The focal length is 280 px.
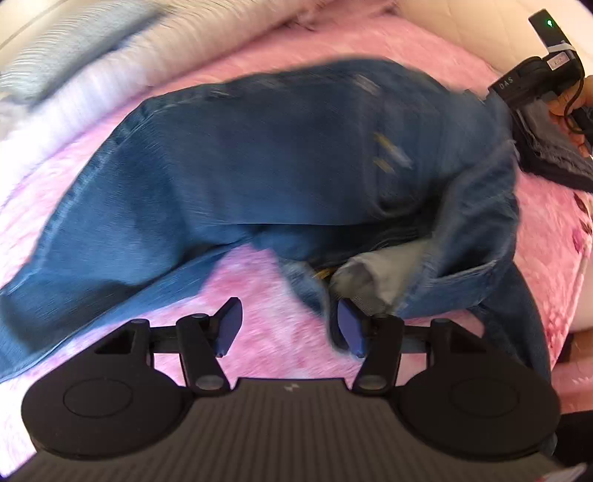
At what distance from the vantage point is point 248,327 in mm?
261

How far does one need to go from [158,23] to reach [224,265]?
52.6 centimetres

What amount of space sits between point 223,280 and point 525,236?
1.387ft

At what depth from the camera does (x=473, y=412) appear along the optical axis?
1.75 inches

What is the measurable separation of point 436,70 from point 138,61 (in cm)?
63.3

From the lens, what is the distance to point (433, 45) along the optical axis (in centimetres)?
54.4

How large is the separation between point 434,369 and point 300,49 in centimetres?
60.4

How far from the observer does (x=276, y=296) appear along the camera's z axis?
0.27 m

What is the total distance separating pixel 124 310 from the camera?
23.9 centimetres

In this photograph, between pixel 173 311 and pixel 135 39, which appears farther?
pixel 135 39

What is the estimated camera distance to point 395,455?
39mm

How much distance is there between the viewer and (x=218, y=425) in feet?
0.15

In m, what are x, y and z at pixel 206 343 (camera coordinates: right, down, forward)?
(-0.028, 0.032, 0.082)

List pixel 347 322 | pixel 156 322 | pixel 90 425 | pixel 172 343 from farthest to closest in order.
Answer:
1. pixel 156 322
2. pixel 347 322
3. pixel 172 343
4. pixel 90 425

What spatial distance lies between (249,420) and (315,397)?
0.02 meters

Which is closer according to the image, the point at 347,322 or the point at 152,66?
the point at 347,322

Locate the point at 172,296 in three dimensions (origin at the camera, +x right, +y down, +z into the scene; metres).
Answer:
(-0.122, 0.053, 0.261)

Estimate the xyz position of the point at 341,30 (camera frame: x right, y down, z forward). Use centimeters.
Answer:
(12.2, -53.4, 53.4)

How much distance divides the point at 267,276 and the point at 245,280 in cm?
2.2

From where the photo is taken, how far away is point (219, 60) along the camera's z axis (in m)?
0.46

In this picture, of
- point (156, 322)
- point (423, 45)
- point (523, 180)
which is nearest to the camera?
point (156, 322)

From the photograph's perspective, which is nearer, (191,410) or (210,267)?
(191,410)

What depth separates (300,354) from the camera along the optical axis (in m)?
0.25
